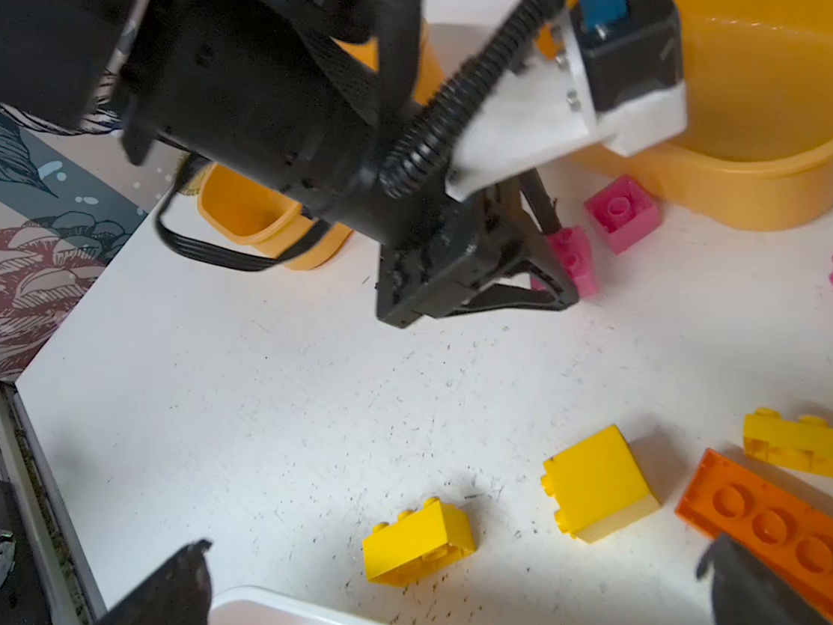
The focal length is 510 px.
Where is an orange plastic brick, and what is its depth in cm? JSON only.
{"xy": [810, 547], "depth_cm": 19.5}
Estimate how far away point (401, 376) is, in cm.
34.1
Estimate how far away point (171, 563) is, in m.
0.08
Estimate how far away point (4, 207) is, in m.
0.62
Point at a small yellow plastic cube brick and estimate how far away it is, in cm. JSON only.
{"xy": [596, 482], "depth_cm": 22.3}
